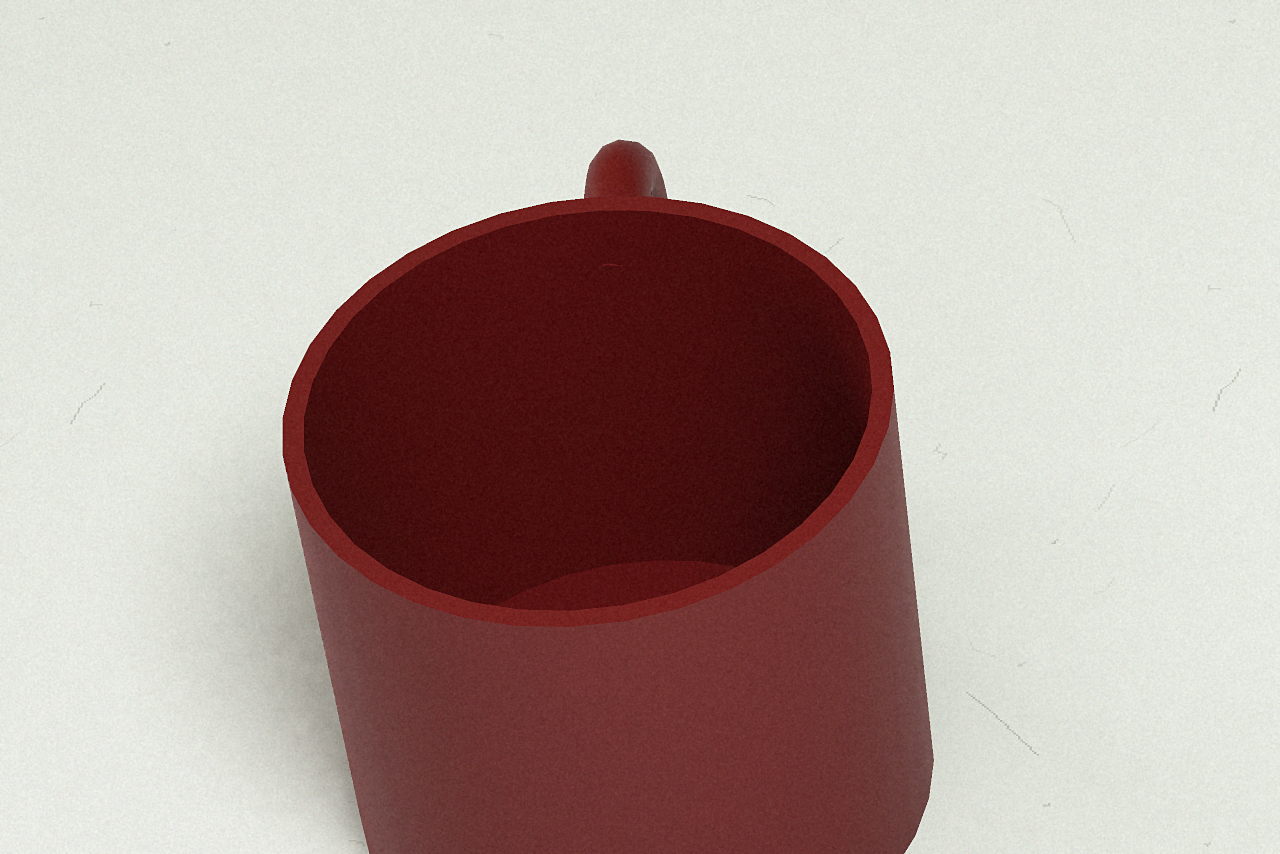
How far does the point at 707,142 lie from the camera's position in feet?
3.037

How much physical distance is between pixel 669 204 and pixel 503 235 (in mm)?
24

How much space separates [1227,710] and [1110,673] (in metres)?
0.019

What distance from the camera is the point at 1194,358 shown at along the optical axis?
87.7 centimetres

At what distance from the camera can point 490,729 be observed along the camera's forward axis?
0.762m

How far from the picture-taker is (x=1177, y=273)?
89.1cm

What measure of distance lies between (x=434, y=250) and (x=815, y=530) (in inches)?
3.21

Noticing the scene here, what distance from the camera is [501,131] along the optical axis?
3.062 ft

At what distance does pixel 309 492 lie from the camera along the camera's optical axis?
2.519ft

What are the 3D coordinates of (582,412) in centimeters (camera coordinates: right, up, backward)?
(-0.9, 0.2, -83.0)

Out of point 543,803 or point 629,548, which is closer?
point 543,803

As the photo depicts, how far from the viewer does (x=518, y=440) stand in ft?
2.724

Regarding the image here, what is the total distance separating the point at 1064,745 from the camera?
822 millimetres

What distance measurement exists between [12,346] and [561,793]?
17.9cm

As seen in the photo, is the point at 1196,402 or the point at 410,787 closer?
the point at 410,787

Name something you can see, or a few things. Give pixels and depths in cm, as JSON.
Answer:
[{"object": "mug", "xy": [608, 479], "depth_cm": 84.0}]

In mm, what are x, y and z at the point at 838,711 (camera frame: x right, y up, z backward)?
(27, -39, -776)

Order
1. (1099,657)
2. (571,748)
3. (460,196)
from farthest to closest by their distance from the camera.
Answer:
1. (460,196)
2. (1099,657)
3. (571,748)
